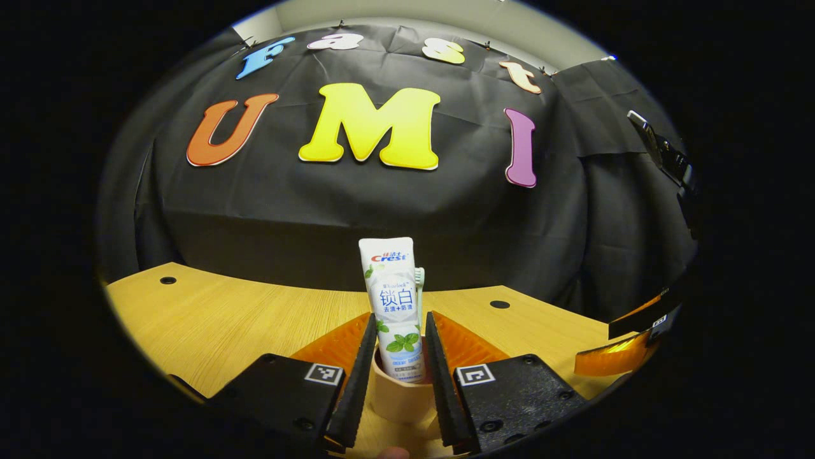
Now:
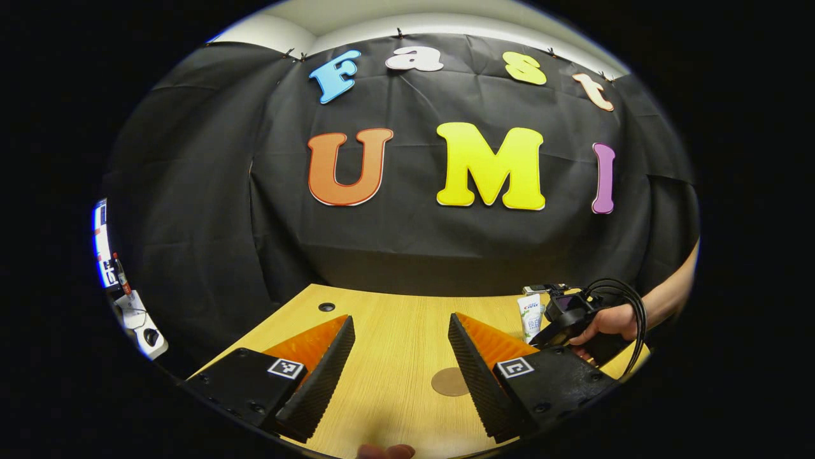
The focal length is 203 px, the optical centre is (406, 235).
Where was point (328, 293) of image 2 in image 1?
[178, 270]
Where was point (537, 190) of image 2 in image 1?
[428, 148]
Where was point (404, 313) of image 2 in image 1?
[242, 298]
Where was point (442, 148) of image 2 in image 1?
[319, 105]
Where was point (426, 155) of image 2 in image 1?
[301, 113]
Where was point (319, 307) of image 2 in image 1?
[161, 280]
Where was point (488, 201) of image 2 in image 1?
[360, 157]
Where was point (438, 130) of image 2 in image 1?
[321, 90]
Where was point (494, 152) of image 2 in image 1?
[376, 107]
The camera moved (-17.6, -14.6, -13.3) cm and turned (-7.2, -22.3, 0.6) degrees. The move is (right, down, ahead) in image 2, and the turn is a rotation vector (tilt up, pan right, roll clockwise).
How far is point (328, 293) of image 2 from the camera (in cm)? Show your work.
In image 1: (178, 270)
Lens distortion: too large to triangulate
Estimated depth ~ 59.5 cm
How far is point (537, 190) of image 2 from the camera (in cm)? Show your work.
In image 1: (428, 148)
Lens distortion: too large to triangulate
Estimated depth ~ 50.4 cm
